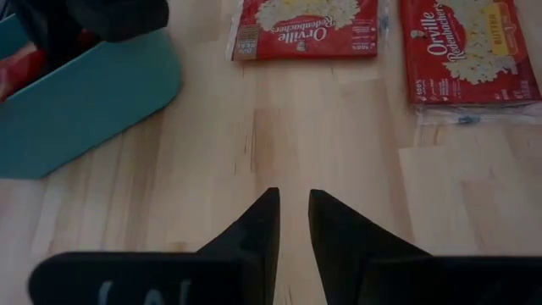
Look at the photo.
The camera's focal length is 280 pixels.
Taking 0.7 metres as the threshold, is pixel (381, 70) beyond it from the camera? No
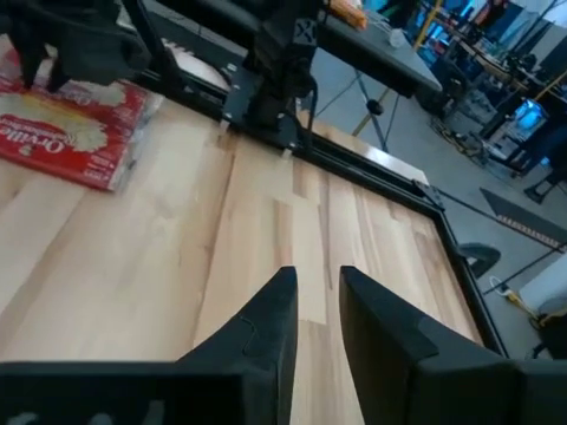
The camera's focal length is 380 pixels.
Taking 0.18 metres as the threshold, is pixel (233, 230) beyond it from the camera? Yes
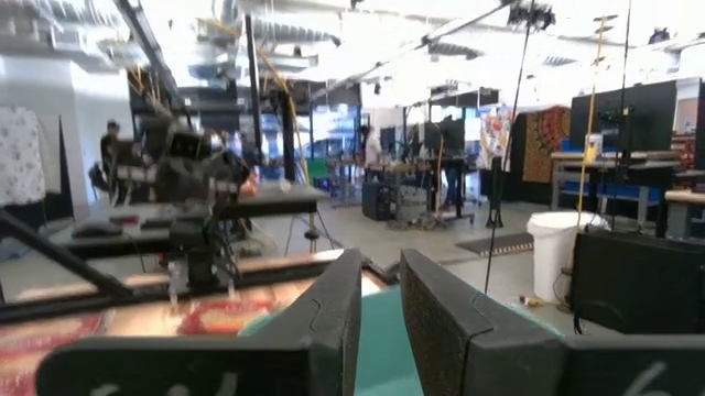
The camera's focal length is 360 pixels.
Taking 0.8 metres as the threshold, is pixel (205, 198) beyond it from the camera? No
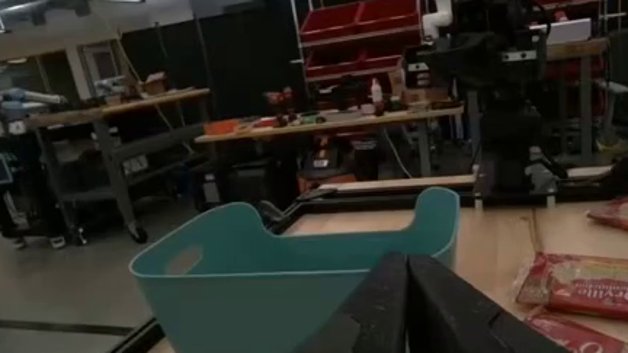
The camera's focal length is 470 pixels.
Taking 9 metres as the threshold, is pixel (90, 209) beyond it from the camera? No
